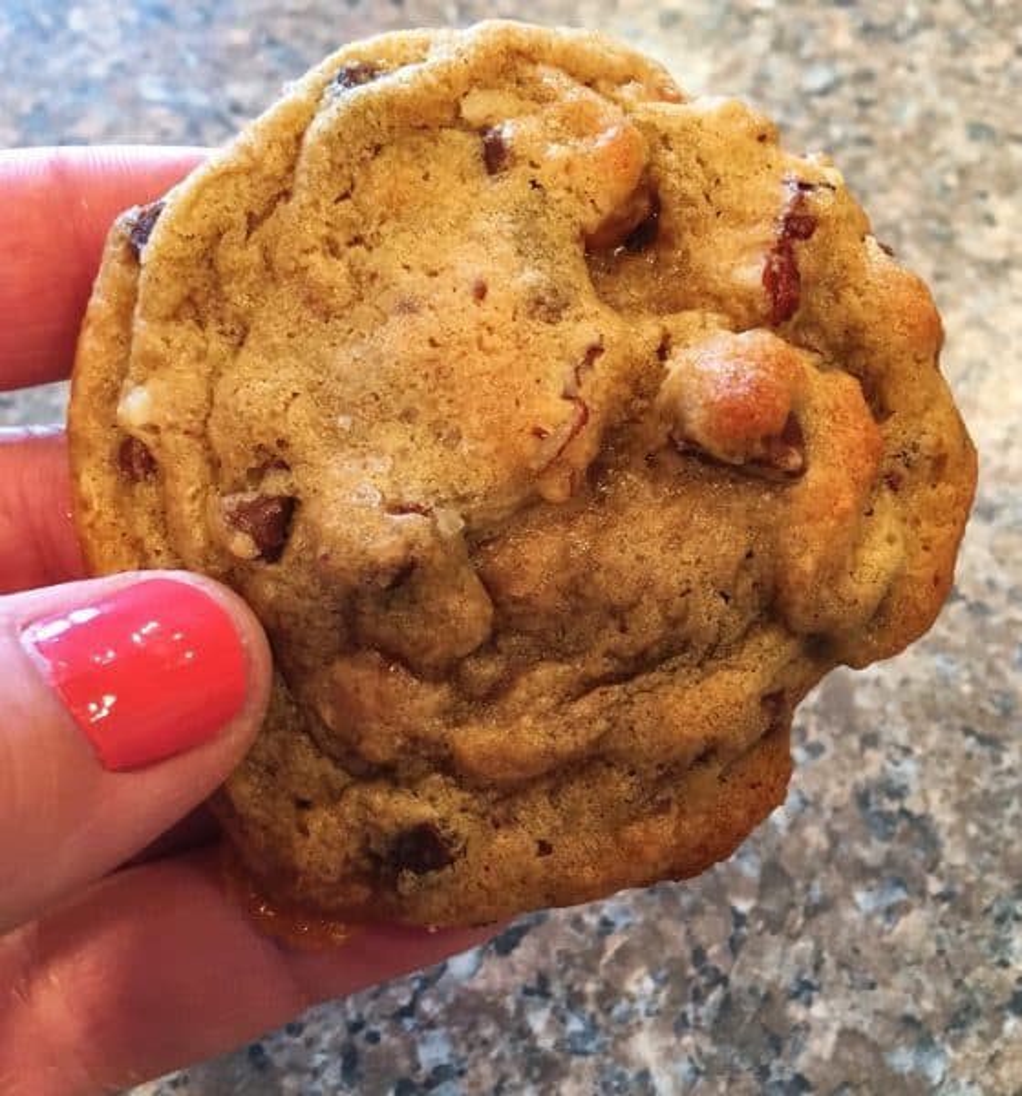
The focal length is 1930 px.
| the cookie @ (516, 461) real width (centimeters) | 7 |
